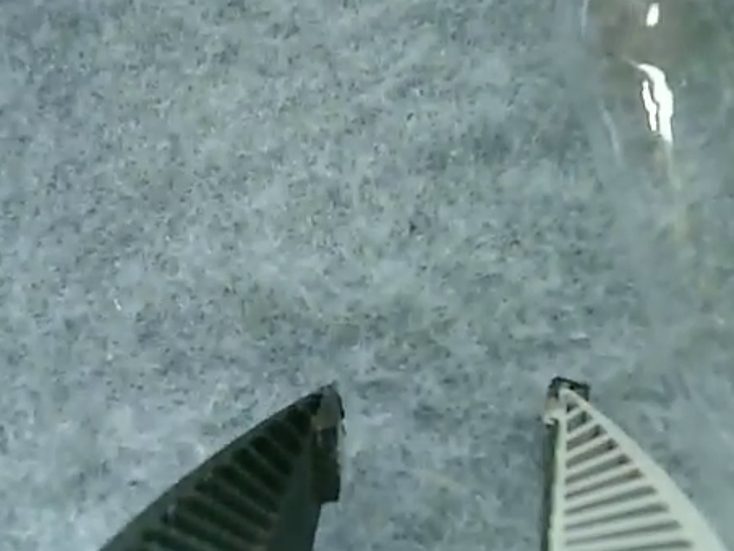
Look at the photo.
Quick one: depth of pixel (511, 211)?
13.1 centimetres
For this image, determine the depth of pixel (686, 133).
12.6 centimetres
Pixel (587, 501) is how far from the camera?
9.8 centimetres
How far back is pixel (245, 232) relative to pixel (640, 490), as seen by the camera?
4.4 centimetres
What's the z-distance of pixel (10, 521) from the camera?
14.9 centimetres
